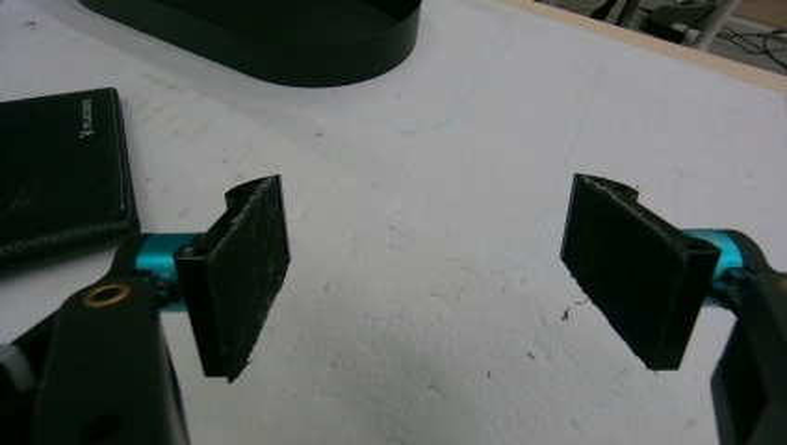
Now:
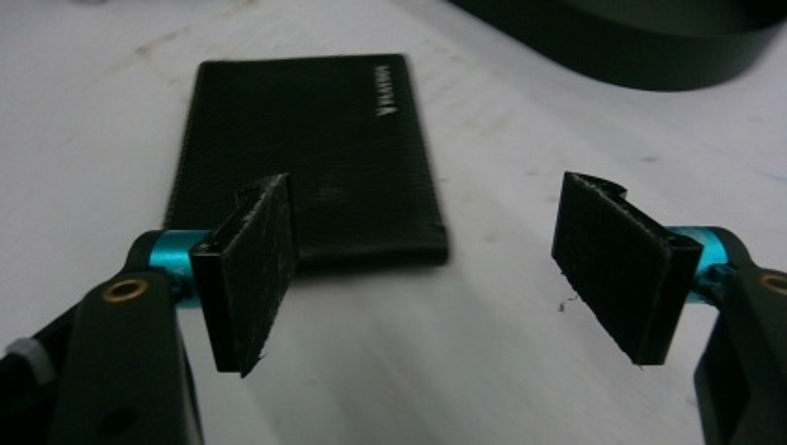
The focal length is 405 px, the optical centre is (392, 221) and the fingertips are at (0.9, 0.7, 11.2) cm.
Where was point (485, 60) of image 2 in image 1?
[195, 84]
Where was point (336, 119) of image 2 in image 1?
[38, 146]
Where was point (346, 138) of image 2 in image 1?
[45, 160]
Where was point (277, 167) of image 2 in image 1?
out of view
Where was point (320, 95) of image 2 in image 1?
[23, 129]
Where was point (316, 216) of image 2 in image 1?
[7, 224]
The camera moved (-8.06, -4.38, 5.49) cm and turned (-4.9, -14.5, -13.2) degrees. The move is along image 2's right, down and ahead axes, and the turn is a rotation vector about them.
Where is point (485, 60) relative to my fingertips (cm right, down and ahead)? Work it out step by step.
Match in image 1: (195, 84)
Lens distortion: small
Corrected for the turn = (195, 84) rotated by (4.9, 14.5, 13.2) degrees = (342, 28)
Disparity in x = 342 - 485 = -143 px
Pixels from centre = 342 - 392 = -50 px
Depth = (focal length × move right - pixels from centre × move ahead) / disparity = (405 × (-8.06) - (-50) × 5.49) / (-143) = (-3264.3 - (-274.5)) / (-143) = -2989.8 / (-143) = 20.9 cm
Right of the camera = (x - centre x) × depth / focal length = (485 - 392) × 20.9 / 405 = 4.8 cm
Down from the camera = (y - centre y) × depth / focal length = (60 - 221) × 20.9 / 405 = -8.3 cm
Offset = (right, down, depth) - fingertips = (4.8, -8.3, 20.9) - (0.9, 0.7, 11.2) = (3.9, -9.0, 9.7) cm
If I closed now, would that point be between the fingertips? no
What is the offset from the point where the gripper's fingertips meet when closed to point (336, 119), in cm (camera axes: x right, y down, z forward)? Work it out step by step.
Match in image 1: (38, 146)
Lens distortion: small
Corrected for the turn = (38, 146) rotated by (4.9, 14.5, 13.2) degrees = (207, 66)
Disparity in x = 207 - 336 = -129 px
Pixels from centre = 207 - 392 = -185 px
Depth = (focal length × move right - pixels from centre × move ahead) / disparity = (405 × (-8.06) - (-185) × 5.49) / (-129) = (-3264.3 - (-1015.65)) / (-129) = -2248.65 / (-129) = 17.4 cm
Right of the camera = (x - centre x) × depth / focal length = (336 - 392) × 17.4 / 405 = -2.4 cm
Down from the camera = (y - centre y) × depth / focal length = (119 - 221) × 17.4 / 405 = -4.4 cm
Offset = (right, down, depth) - fingertips = (-2.4, -4.4, 17.4) - (0.9, 0.7, 11.2) = (-3.3, -5.1, 6.2) cm
If I closed now, would that point be between the fingertips? no
